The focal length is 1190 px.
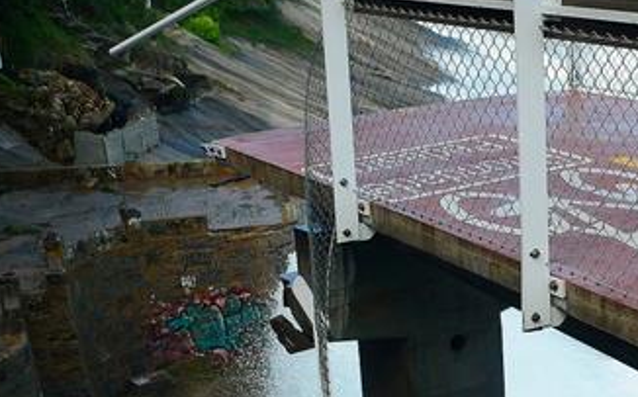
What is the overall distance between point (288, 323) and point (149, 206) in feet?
40.2

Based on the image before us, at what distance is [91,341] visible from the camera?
1697cm

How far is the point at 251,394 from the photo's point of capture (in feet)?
56.8

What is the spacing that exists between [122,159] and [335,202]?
17.4 metres

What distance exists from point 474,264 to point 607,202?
2.34 ft

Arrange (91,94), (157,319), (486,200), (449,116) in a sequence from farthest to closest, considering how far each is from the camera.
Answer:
1. (91,94)
2. (157,319)
3. (449,116)
4. (486,200)

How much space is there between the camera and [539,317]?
4.32 m

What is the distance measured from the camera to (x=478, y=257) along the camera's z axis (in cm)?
478

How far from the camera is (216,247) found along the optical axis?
1826cm

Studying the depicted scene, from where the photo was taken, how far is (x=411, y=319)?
7080 mm

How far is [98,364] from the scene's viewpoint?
55.6ft

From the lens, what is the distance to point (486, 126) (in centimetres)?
671

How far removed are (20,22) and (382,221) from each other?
22.5 m

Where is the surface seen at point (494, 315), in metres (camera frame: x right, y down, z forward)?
(1.11, 0.74, 7.46)

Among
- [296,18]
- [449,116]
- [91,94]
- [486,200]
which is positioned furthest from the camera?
[296,18]

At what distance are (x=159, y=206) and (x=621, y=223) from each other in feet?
49.8

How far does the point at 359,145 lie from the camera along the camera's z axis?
21.8ft

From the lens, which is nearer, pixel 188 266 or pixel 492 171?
pixel 492 171

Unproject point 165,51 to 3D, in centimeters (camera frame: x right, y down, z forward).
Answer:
(-380, -363, 2984)

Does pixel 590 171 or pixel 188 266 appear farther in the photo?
pixel 188 266

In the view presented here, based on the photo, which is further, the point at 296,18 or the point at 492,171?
the point at 296,18

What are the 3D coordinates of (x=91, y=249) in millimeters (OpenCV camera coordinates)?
(-3293, 741, 17325)

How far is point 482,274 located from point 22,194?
16365 millimetres
